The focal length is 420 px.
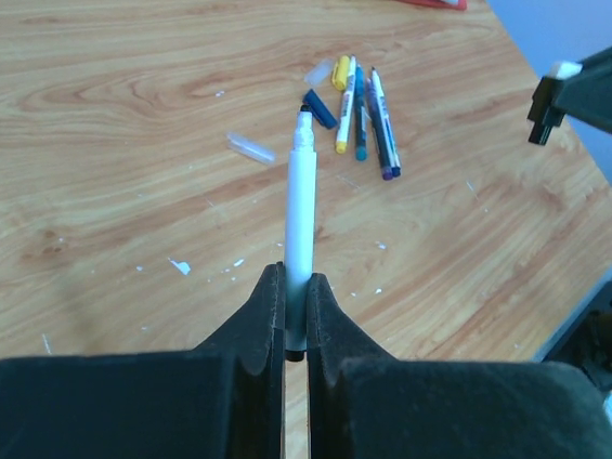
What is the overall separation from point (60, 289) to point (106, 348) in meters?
0.046

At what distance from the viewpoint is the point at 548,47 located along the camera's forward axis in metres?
0.665

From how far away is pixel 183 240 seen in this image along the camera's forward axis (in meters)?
0.302

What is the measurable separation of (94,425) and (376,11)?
0.571 m

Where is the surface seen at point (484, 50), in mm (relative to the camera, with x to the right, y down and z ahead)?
(256, -256, 602)

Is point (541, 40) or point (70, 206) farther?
point (541, 40)

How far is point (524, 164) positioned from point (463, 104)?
0.112 meters

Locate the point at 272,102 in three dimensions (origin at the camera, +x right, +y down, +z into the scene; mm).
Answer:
(-31, -117, 387)

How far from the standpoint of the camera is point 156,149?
1.043 feet

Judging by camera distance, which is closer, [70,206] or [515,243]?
[70,206]

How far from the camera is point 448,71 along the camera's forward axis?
0.540 m

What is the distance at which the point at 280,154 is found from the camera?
36.9cm

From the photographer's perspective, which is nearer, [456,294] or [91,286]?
[91,286]

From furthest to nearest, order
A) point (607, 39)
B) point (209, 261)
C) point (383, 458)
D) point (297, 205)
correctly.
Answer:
1. point (607, 39)
2. point (209, 261)
3. point (297, 205)
4. point (383, 458)

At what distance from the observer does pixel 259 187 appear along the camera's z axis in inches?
13.67

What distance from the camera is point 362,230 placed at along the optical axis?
38.0 cm

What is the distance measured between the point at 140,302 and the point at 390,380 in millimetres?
270

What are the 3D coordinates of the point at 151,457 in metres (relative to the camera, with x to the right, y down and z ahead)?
(-0.011, 0.016, 0.029)

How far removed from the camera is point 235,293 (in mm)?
306

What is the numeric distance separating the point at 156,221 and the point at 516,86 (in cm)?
54.8

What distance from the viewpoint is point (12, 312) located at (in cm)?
24.0

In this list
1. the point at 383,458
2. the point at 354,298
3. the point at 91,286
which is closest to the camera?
the point at 383,458

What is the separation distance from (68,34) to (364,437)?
382mm
